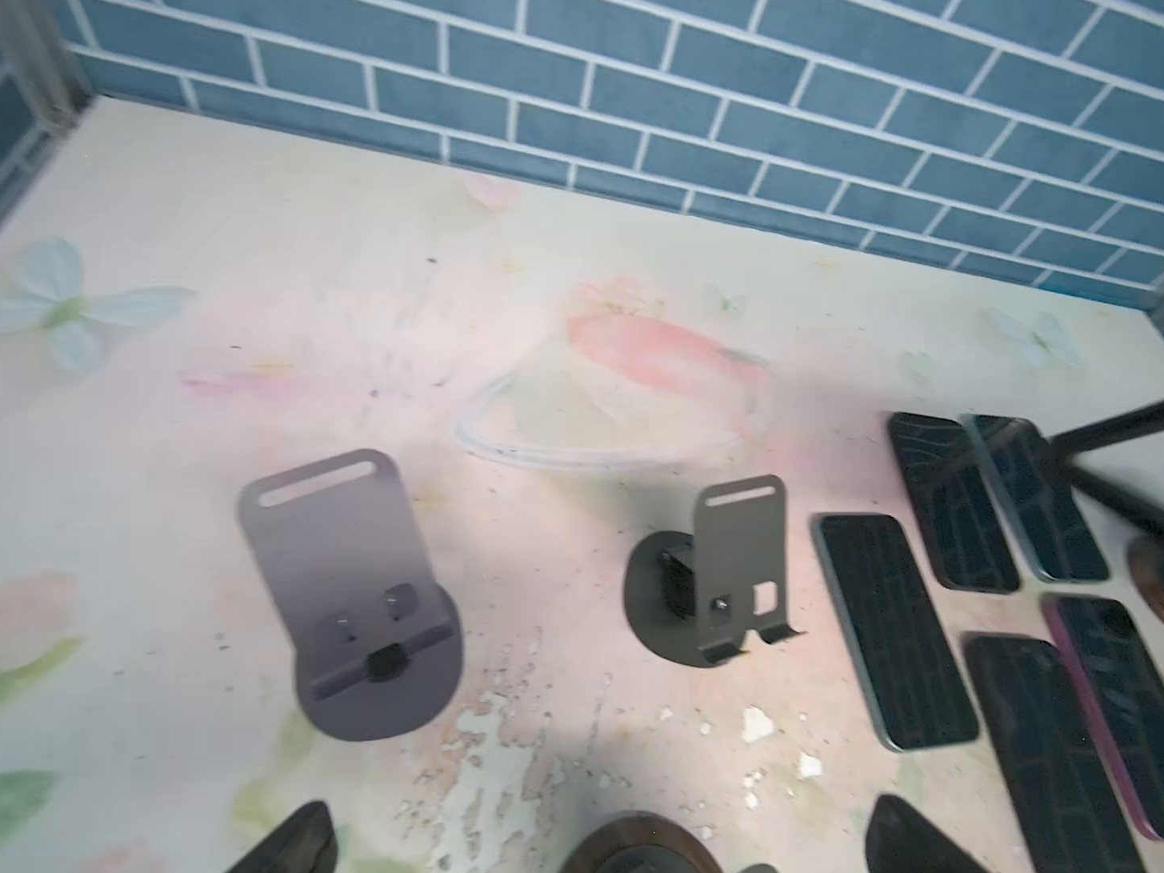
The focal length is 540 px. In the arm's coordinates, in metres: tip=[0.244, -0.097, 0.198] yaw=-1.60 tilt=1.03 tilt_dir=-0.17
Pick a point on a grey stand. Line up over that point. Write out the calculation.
Grey stand: at (374, 627)
Where the gripper would land: (497, 851)
Error right in the image ≈ -0.063 m
Error up in the image ≈ 0.075 m
Image right, in the arm's axes = (cos(yaw), sin(yaw)) = (cos(-1.60), sin(-1.60)) = (-0.029, -1.000)
Image up, in the arm's axes = (-sin(yaw), cos(yaw)) = (1.000, -0.029)
Move = error right × image right + error up × image up = -0.063 × (-0.029, -1.000) + 0.075 × (1.000, -0.029) = (0.077, 0.061) m
New position = tip + move = (0.244, -0.097) + (0.077, 0.061) = (0.321, -0.036) m
Distance to move = √(0.077² + 0.061²) = 0.098 m
Already lined up (within 0.02 m)? 0.098 ≥ 0.02, so no
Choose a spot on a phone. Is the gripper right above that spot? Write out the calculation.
Phone: at (966, 550)
Where the gripper would land: (497, 851)
Error right in the image ≈ 0.336 m
Error up in the image ≈ 0.179 m
Image right, in the arm's axes = (cos(yaw), sin(yaw)) = (cos(-1.60), sin(-1.60)) = (-0.029, -1.000)
Image up, in the arm's axes = (-sin(yaw), cos(yaw)) = (1.000, -0.029)
Move = error right × image right + error up × image up = 0.336 × (-0.029, -1.000) + 0.179 × (1.000, -0.029) = (0.169, -0.341) m
New position = tip + move = (0.244, -0.097) + (0.169, -0.341) = (0.413, -0.438) m
Distance to move = √(0.169² + (-0.341)²) = 0.381 m
Lined up (within 0.02 m)? 0.381 ≥ 0.02, so no
